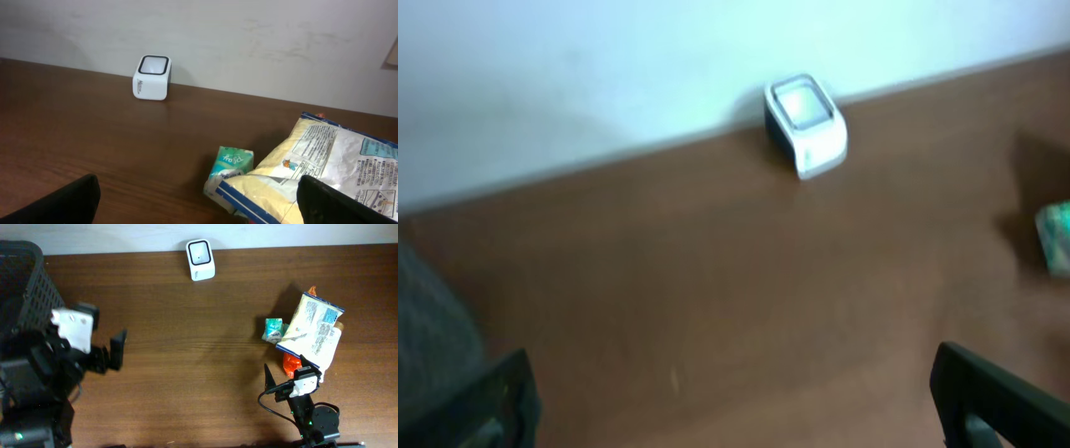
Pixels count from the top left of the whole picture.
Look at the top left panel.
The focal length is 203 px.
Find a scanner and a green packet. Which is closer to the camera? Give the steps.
Scanner: at (152, 77), depth ≈ 51.8 cm
Green packet: at (231, 165), depth ≈ 26.9 cm
Comparison: 26.9 < 51.8
Closer: green packet
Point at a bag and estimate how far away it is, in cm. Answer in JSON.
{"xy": [323, 168], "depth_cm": 22.3}
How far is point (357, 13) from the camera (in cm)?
46.4
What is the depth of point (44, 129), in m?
0.400
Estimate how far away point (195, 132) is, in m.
0.429
